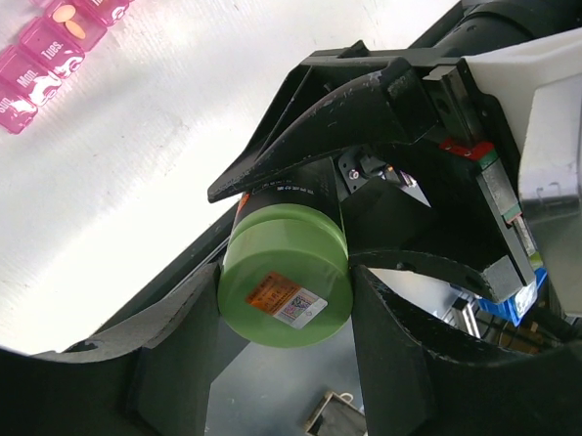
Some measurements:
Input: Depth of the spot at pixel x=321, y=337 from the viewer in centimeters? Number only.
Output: 14.8
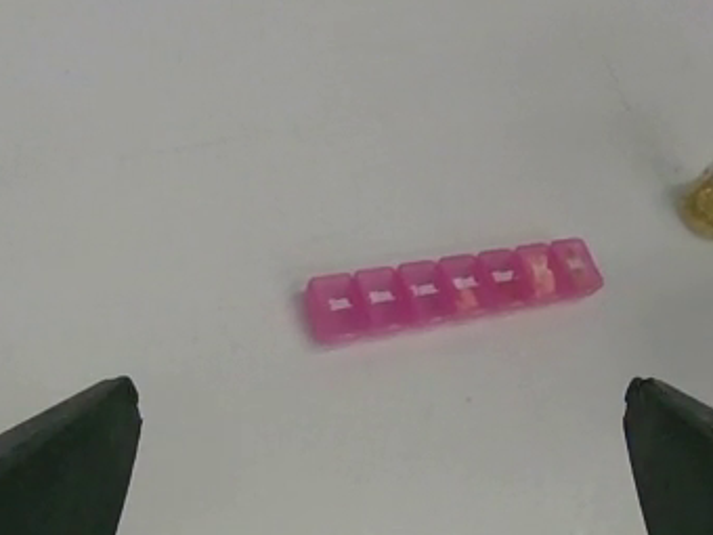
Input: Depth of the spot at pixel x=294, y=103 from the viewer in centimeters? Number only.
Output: 57.5
